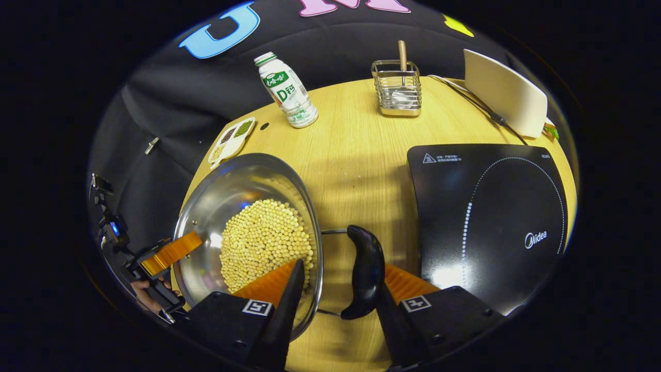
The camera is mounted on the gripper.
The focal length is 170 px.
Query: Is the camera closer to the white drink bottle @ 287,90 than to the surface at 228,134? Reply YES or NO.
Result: YES
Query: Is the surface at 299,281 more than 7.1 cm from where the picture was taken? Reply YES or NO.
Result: YES
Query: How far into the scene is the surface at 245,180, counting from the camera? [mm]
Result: 211 mm
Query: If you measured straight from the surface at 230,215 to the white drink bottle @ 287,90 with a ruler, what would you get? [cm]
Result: 27.0 cm
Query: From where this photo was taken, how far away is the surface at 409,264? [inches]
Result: 5.9 in
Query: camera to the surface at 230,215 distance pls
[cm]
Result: 23.0 cm
